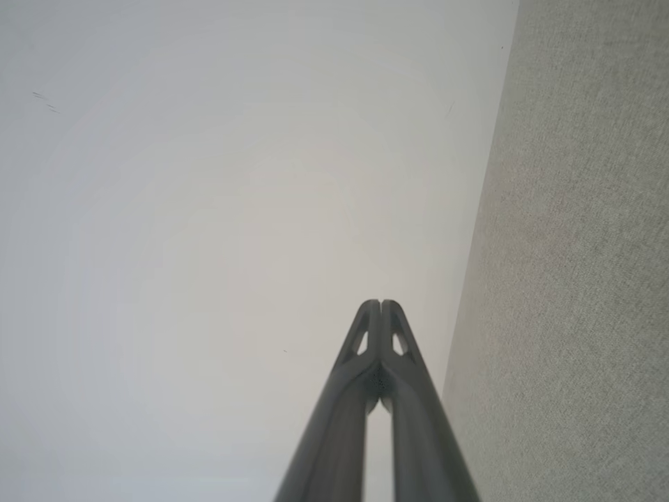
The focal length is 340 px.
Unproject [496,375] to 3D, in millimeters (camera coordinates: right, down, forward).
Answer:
(137, 105, 272)

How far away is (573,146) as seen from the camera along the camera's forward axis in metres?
0.184

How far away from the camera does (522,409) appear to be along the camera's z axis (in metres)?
0.230

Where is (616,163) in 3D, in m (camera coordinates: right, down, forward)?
(0.134, -0.043, 0.151)

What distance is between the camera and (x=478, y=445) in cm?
31.6

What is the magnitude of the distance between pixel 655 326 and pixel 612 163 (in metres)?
0.080

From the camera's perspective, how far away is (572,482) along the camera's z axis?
0.565ft

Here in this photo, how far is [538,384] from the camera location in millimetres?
210

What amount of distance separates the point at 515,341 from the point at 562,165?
5.10 inches

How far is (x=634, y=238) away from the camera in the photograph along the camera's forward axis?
0.450ft

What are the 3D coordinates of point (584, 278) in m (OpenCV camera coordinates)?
(0.133, 0.014, 0.168)

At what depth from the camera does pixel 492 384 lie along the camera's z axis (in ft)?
0.920

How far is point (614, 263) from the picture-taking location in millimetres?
148

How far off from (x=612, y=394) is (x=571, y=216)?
0.316ft

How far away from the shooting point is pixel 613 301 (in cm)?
14.8

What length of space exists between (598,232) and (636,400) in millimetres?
81
